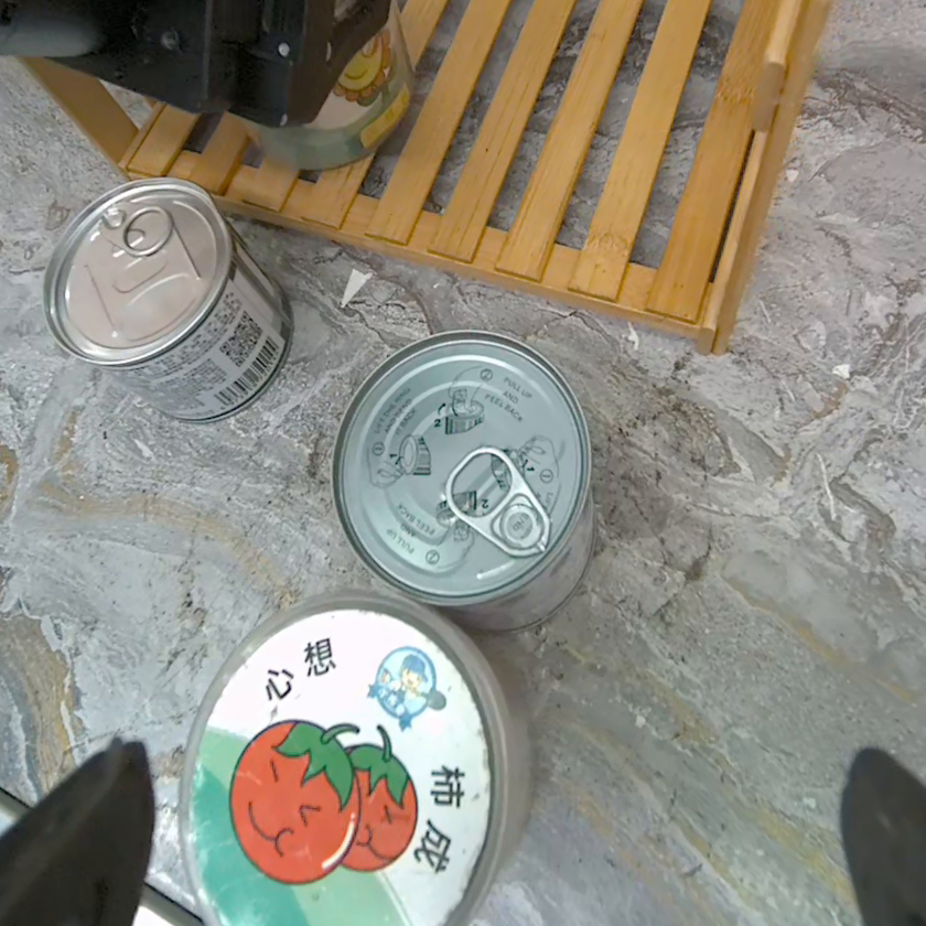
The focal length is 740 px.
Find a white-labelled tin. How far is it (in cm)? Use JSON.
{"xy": [165, 308], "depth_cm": 27.6}
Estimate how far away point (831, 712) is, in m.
0.24
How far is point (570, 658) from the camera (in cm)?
26.3
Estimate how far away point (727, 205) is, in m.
0.30
